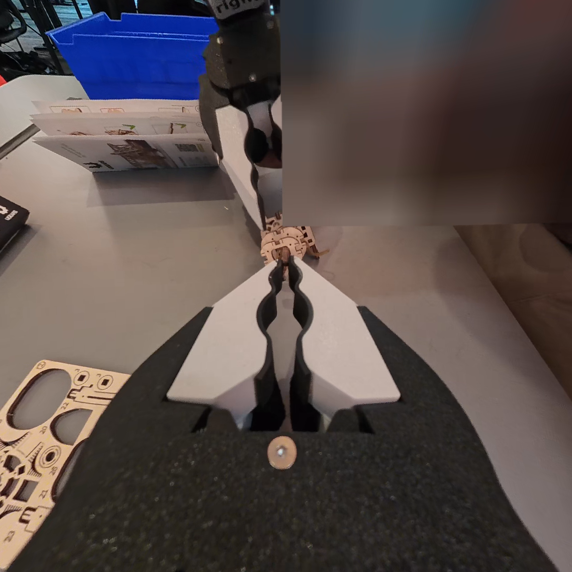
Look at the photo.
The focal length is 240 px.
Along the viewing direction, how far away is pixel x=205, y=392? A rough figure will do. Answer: Close to 7 centimetres.
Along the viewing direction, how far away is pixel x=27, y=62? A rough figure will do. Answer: Close to 221 centimetres.
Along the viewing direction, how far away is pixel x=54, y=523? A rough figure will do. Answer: Close to 4 centimetres.
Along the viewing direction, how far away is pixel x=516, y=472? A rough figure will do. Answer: Close to 14 centimetres.
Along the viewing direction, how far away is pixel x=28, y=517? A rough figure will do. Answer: Close to 12 centimetres.
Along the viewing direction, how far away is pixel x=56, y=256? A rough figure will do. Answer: Close to 23 centimetres.
